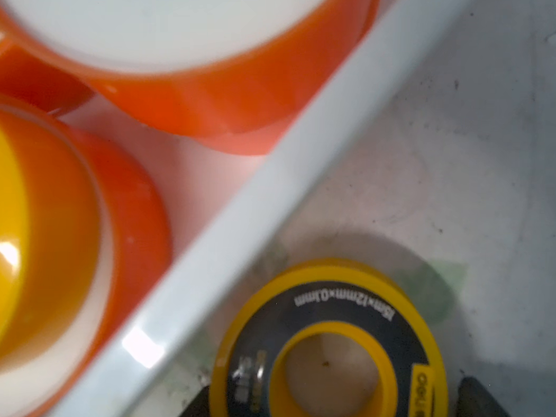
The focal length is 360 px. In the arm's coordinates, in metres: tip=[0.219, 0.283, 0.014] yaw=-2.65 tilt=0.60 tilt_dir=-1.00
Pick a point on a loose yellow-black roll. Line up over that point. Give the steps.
Loose yellow-black roll: pixel (345, 302)
Going straight down, the gripper lands at: (332, 392)
Error right in the image ≈ 0.004 m
Error up in the image ≈ 0.024 m
Image right, in the arm's axes = (cos(yaw), sin(yaw)) = (cos(-2.65), sin(-2.65)) = (-0.882, -0.472)
Image up, in the arm's axes = (-sin(yaw), cos(yaw)) = (0.472, -0.882)
Move = error right * image right + error up * image up = 0.004 * (-0.882, -0.472) + 0.024 * (0.472, -0.882) = (0.008, -0.023) m
Goal = tip + move = (0.219, 0.283) + (0.008, -0.023) = (0.227, 0.260) m
Distance to move = sqrt(0.008^2 + (-0.023)^2) = 0.024 m
Lined up to begin with (within 0.02 m)? 0.024 >= 0.02, so no
